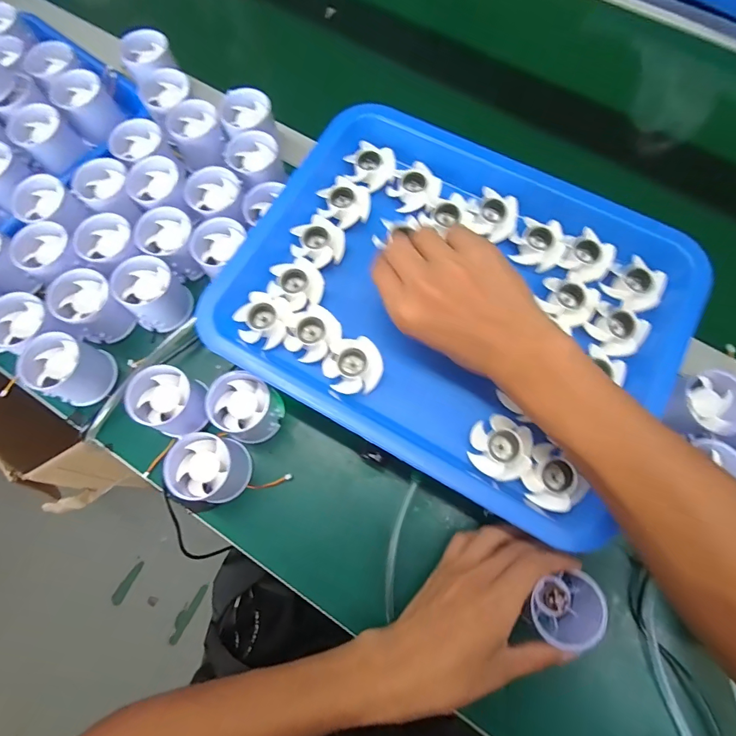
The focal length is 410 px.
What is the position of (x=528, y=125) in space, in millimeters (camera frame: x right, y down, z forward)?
(394, -594, 1001)

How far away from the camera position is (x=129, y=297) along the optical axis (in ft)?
1.22

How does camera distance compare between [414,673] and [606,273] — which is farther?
[606,273]

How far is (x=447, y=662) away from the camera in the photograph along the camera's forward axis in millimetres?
261

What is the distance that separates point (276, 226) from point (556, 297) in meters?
0.23

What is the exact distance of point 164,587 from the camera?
1016 mm

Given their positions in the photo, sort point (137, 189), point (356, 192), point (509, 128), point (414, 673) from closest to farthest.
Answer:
1. point (414, 673)
2. point (356, 192)
3. point (137, 189)
4. point (509, 128)

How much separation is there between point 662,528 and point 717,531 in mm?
22

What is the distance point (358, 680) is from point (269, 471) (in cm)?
17.2

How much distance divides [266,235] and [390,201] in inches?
4.49

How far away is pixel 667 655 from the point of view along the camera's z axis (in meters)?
0.32

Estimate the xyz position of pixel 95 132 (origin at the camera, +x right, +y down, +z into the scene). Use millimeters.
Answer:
(-307, -266, 460)

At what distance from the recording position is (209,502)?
36.1 cm

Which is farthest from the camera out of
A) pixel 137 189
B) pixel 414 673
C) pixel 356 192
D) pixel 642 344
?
pixel 137 189

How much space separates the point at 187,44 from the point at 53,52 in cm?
113.7

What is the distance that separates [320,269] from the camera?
0.34 m

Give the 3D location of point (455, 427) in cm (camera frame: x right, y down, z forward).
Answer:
(6.7, 4.5, 31.1)

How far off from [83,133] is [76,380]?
28.2cm

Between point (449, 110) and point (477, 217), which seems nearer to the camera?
point (477, 217)

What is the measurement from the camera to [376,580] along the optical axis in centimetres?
33.4

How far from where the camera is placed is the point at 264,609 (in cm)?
45.5

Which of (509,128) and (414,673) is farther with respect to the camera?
(509,128)

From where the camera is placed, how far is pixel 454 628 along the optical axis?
0.27 metres
